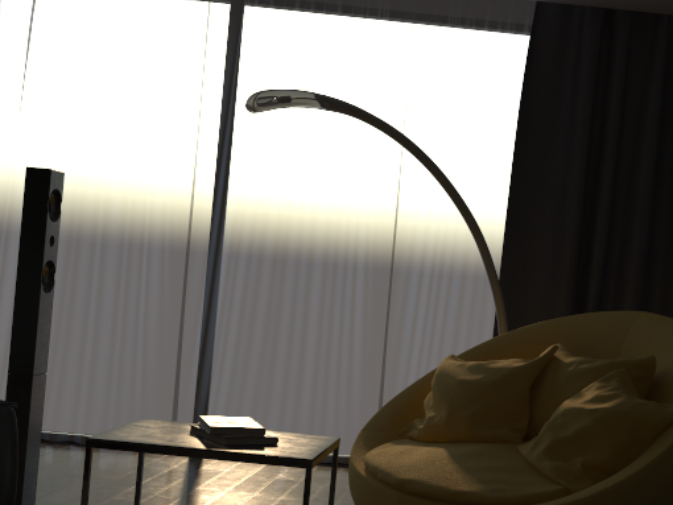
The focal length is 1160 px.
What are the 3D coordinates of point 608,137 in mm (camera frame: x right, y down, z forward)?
(1399, -594, 5873)

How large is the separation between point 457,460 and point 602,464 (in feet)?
1.79

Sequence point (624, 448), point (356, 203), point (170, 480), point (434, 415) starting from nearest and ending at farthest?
1. point (624, 448)
2. point (434, 415)
3. point (170, 480)
4. point (356, 203)

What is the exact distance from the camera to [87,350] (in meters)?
6.44

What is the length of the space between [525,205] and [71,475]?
8.42ft

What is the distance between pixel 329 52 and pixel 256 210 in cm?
94

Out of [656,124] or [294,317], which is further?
[294,317]

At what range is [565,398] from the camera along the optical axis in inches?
167

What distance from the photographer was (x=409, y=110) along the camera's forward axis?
6.34 m

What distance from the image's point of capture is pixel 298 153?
637 centimetres

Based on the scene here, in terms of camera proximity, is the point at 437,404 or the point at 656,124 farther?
the point at 656,124

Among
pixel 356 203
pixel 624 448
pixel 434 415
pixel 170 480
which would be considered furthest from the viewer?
pixel 356 203

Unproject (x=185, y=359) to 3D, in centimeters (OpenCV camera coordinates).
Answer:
(-80, 58, 640)

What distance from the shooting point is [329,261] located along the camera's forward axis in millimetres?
6371

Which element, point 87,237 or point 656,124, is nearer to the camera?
point 656,124

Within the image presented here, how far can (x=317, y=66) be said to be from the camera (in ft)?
21.0

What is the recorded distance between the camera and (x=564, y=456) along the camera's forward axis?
386 cm

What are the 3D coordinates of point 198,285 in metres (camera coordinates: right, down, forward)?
(-0.73, 0.18, 6.42)

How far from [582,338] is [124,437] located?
7.12ft

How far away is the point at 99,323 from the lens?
639 cm

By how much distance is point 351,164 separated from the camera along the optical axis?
20.9 feet

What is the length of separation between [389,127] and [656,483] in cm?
205

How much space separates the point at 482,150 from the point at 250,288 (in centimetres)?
146
